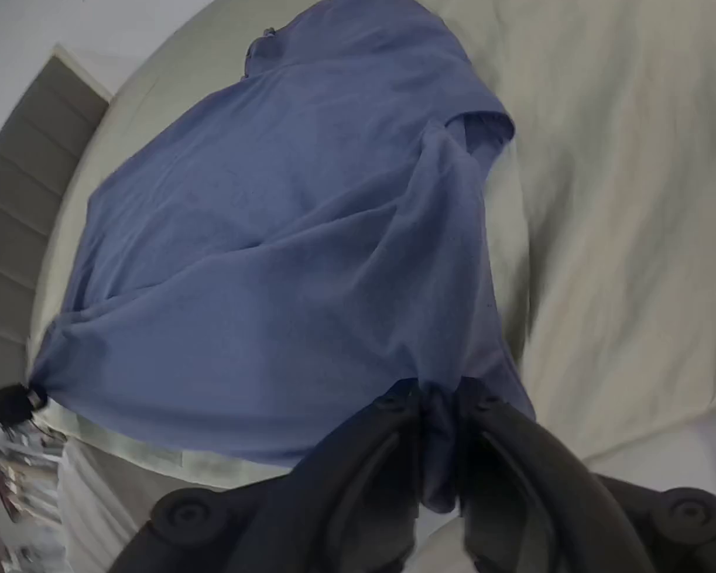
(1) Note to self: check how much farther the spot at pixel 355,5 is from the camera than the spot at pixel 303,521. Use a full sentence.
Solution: With the spot at pixel 303,521 set to zero depth, the spot at pixel 355,5 sits at 0.221 metres.
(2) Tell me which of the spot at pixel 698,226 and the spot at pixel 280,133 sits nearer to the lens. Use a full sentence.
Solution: Checking the spot at pixel 698,226 against the spot at pixel 280,133, the one with less depth is the spot at pixel 698,226.
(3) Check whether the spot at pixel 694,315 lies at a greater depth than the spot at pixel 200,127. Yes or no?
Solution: no
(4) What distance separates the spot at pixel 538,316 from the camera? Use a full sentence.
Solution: In camera coordinates, the spot at pixel 538,316 has a depth of 0.131 metres.
